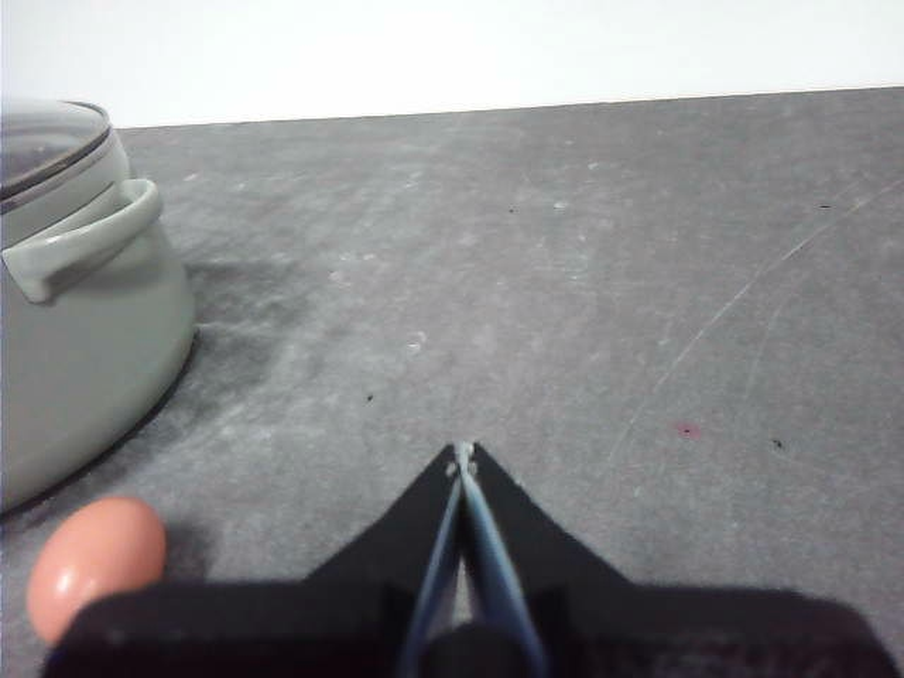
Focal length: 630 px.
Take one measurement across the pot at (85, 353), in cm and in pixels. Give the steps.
Physical size ≈ 18.5 cm
Edges: (98, 106), (98, 456)
Apparent size = 456 − 106 = 350 px
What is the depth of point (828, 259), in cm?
39.0
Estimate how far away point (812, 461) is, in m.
0.265
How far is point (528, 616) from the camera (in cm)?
7.3
